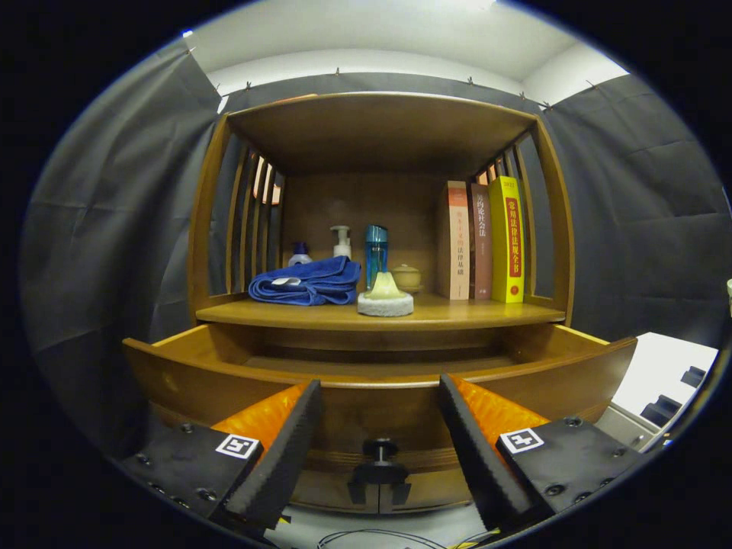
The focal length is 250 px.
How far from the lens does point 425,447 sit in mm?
158

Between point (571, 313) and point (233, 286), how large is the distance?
0.614m

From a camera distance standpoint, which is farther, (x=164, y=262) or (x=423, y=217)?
(x=164, y=262)

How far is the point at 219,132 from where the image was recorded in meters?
0.329

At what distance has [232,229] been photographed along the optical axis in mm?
445

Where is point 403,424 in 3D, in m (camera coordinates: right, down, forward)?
(0.028, 0.134, 0.160)

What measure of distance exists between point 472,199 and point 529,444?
55.1 centimetres

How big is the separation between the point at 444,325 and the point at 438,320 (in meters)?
0.011

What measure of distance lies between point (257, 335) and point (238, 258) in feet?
0.644

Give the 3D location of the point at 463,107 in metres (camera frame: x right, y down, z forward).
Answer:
(0.175, -0.358, 0.335)

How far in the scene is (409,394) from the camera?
0.526 ft

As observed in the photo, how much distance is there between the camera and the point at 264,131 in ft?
1.380

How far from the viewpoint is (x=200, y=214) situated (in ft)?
1.096

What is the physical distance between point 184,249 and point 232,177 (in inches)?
18.26

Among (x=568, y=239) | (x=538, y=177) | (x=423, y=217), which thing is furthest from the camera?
(x=538, y=177)

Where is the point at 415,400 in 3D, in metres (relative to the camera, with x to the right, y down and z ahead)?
(0.036, 0.107, 0.160)

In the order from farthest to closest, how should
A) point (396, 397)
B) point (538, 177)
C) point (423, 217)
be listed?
point (538, 177)
point (423, 217)
point (396, 397)

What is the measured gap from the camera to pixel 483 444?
0.210 feet

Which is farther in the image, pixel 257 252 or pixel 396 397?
pixel 257 252

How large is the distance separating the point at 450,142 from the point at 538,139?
21.9cm

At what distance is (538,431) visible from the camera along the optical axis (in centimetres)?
5.6

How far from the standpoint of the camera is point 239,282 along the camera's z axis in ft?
1.610

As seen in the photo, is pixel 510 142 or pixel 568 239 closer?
pixel 568 239
